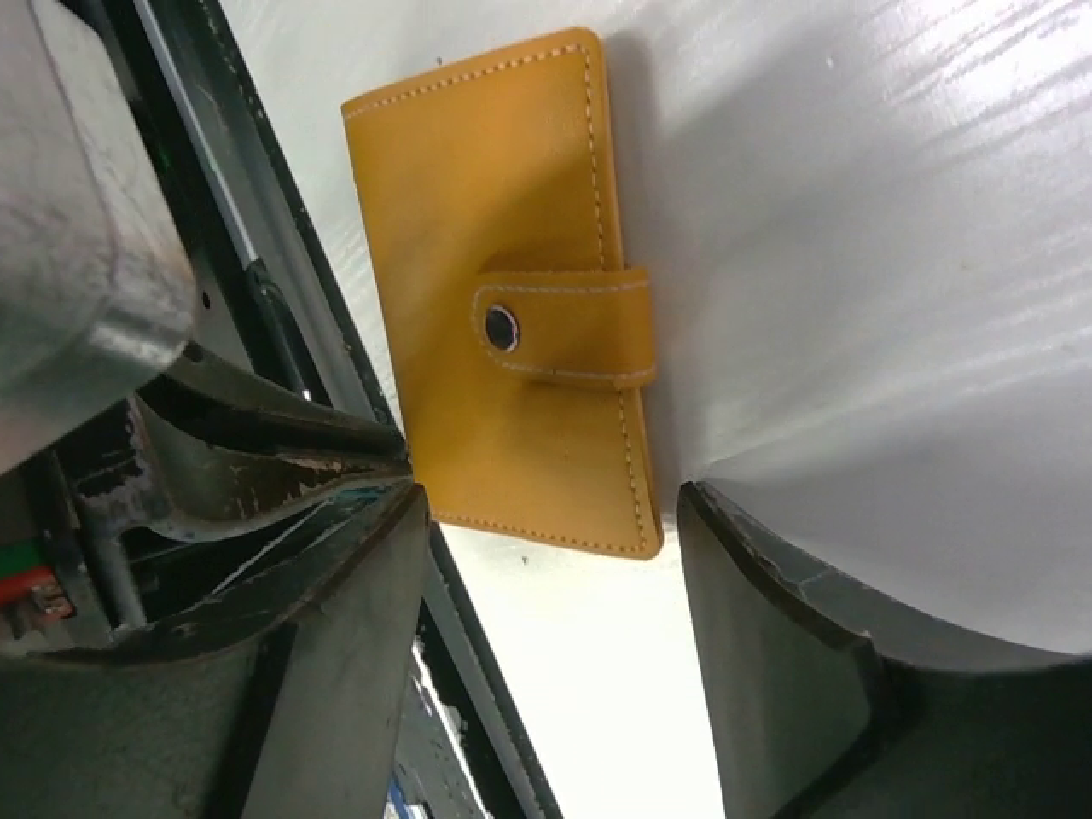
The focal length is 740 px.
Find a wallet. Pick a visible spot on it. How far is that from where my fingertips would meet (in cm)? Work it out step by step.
Where the fingertips would meet: pixel (551, 495), depth ≈ 15.0 cm
Wallet: pixel (480, 140), depth ≈ 14.5 cm
Forward = object depth − fingertip depth = 14.5 − 15.0 = -0.5 cm
Right of the fingertips ≈ -1.4 cm
Down from the fingertips ≈ -7.0 cm
Distance = √(forward² + right² + down²) = √((-0.5)² + (-1.4)² + (-7.0)²) = 7.2 cm
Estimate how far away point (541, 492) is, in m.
0.164
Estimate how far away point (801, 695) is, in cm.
7.6
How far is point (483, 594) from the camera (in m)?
0.216
